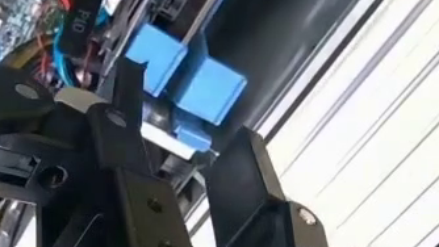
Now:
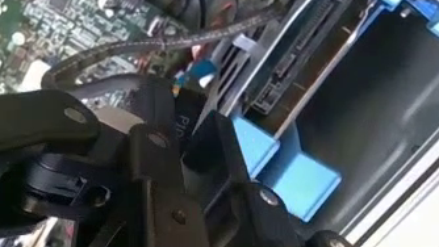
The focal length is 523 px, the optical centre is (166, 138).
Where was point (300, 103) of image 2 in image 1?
[205, 7]
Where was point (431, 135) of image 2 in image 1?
[327, 33]
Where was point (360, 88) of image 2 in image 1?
[266, 3]
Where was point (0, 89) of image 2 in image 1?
out of view
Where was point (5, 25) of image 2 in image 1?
out of view
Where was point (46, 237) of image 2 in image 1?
out of view
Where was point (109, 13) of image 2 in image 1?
out of view
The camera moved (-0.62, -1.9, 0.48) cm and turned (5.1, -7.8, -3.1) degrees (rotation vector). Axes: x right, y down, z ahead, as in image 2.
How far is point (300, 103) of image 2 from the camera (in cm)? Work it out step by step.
Match in image 1: (205, 7)
Lens distortion: small
Corrected for the turn = (205, 7) rotated by (-5.1, 7.8, 3.1) degrees = (282, 58)
Parallax in y = 58 - 103 = -45 px
Pixels from centre = 58 - 138 = -80 px
Depth = (focal length * move down - pixels from centre * move ahead) / parallax = (523 * (-1.9) - (-80) * 0.48) / (-45) = (-993.7 - (-38.4)) / (-45) = -955.3 / (-45) = 21.2 cm
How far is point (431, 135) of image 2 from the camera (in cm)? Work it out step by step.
Match in image 1: (327, 33)
Lens distortion: small
Corrected for the turn = (327, 33) rotated by (-5.1, 7.8, 3.1) degrees = (411, 88)
Parallax in y = 88 - 135 = -47 px
Pixels from centre = 88 - 138 = -50 px
Depth = (focal length * move down - pixels from centre * move ahead) / parallax = (523 * (-1.9) - (-50) * 0.48) / (-47) = (-993.7 - (-24)) / (-47) = -969.7 / (-47) = 20.6 cm
